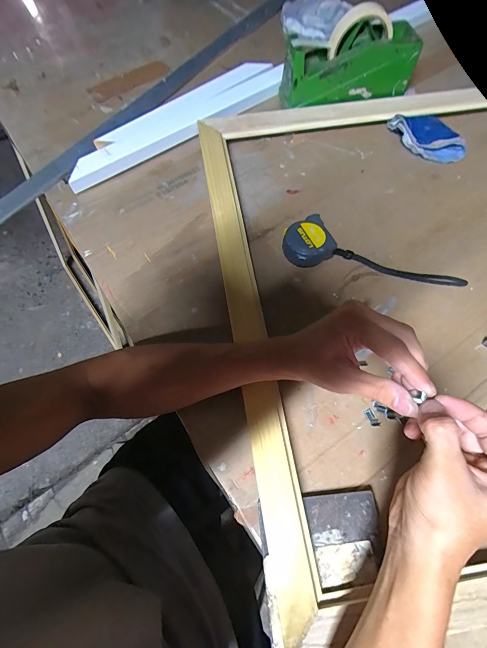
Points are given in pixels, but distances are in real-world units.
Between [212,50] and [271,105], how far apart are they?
0.648 ft

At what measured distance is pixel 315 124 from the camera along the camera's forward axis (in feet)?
1.795

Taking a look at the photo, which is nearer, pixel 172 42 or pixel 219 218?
pixel 219 218

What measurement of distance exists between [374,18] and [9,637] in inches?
30.90

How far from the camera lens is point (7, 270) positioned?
4.508 feet

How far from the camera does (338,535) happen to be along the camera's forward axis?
0.988ft

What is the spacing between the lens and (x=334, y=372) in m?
0.254

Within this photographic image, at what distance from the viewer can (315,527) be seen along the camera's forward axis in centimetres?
30.4

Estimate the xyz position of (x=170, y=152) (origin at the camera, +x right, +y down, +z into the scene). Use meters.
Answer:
(-0.121, -0.283, 0.540)

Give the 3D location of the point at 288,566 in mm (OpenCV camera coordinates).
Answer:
(41, 221, 285)

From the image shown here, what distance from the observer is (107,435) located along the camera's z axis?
3.607 ft

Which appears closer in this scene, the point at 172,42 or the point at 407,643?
the point at 407,643

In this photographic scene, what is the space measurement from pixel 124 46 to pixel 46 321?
1005 millimetres

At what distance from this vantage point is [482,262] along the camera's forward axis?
1.457 feet

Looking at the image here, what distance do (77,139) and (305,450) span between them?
0.617 metres

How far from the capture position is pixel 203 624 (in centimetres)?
34.9

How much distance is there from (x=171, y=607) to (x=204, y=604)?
0.042m

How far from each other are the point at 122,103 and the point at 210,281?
45.2 centimetres

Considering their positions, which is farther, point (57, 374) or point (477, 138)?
point (477, 138)

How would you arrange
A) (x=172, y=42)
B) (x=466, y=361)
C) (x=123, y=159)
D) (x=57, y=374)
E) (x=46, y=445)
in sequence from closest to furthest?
1. (x=46, y=445)
2. (x=57, y=374)
3. (x=466, y=361)
4. (x=123, y=159)
5. (x=172, y=42)

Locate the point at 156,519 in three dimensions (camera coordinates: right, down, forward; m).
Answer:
(-0.112, 0.252, 0.403)

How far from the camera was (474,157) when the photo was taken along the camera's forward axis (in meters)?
0.517

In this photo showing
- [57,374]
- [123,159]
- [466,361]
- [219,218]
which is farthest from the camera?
[123,159]
